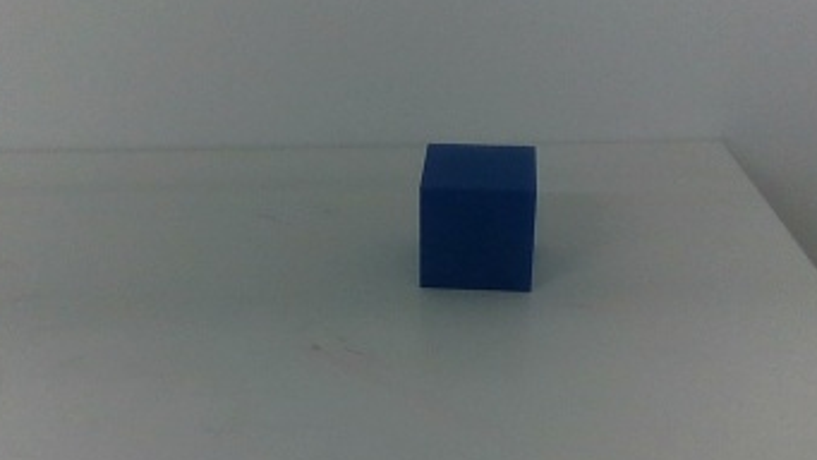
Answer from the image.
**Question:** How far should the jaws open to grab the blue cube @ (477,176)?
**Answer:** 0.049 m

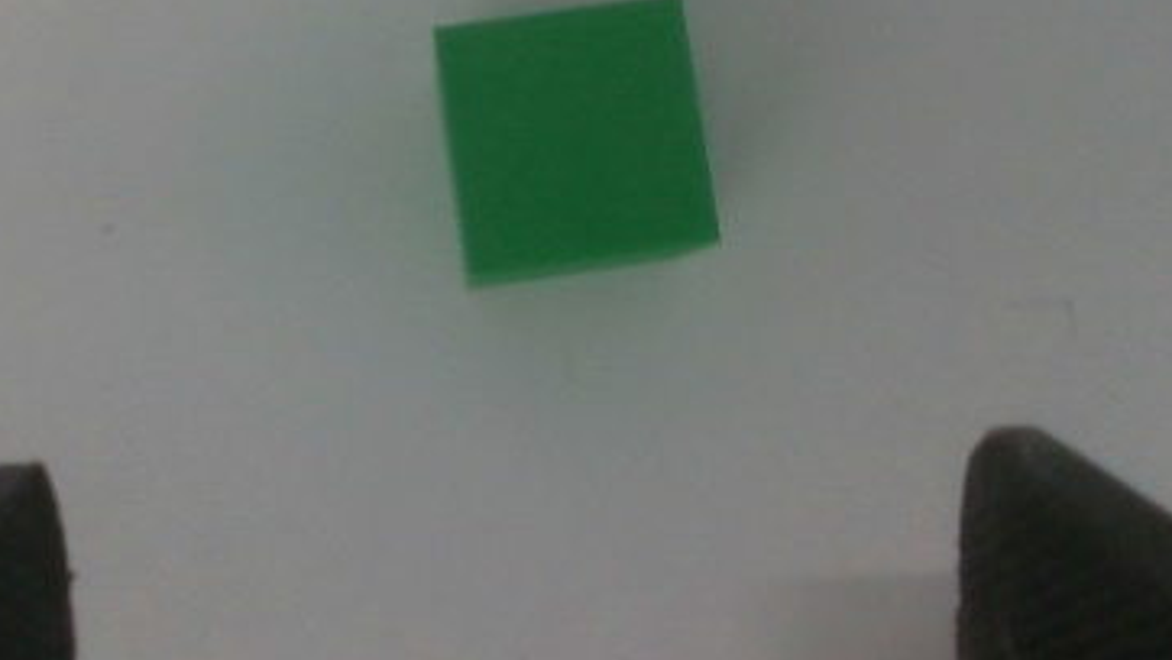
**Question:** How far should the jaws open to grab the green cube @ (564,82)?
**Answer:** 0.048 m

